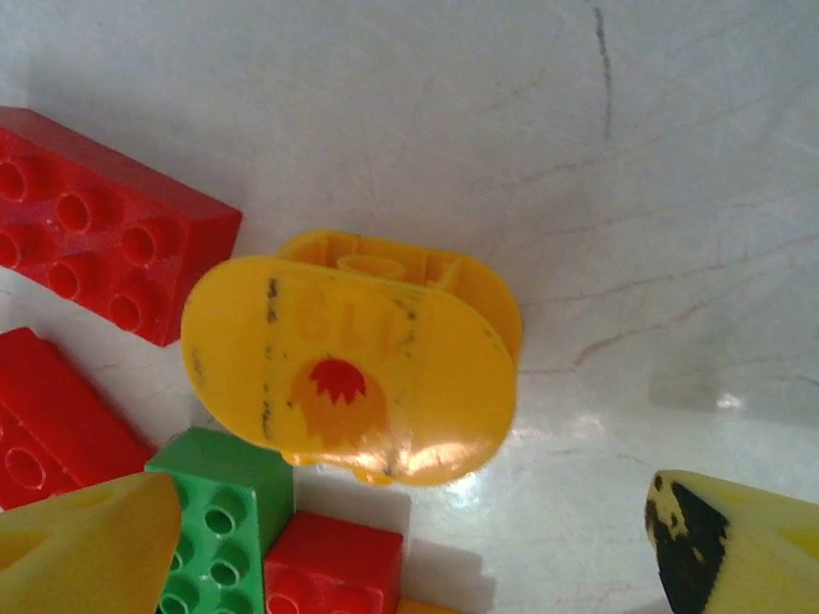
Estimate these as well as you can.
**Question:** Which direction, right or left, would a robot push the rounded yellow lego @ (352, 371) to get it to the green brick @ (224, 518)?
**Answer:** Left

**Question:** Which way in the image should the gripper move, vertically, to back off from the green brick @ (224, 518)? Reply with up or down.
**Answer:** Up

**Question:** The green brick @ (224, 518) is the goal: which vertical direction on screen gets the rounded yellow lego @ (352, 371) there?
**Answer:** Down

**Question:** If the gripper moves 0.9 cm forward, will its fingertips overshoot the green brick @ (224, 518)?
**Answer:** No

